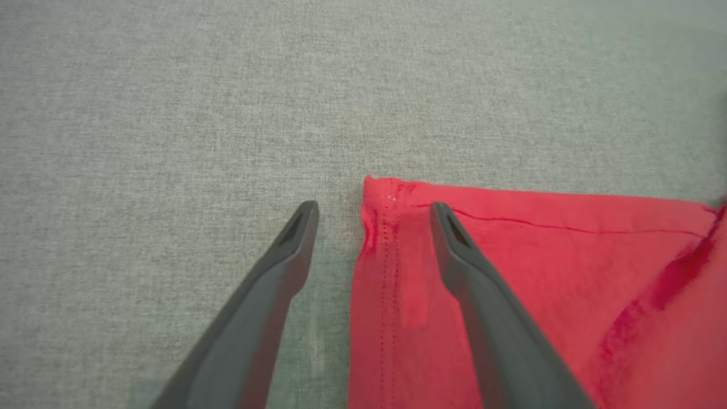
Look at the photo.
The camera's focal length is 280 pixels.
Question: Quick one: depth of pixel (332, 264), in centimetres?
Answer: 11.7

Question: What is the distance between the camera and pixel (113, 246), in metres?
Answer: 0.108

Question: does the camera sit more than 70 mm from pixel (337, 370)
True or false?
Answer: True.

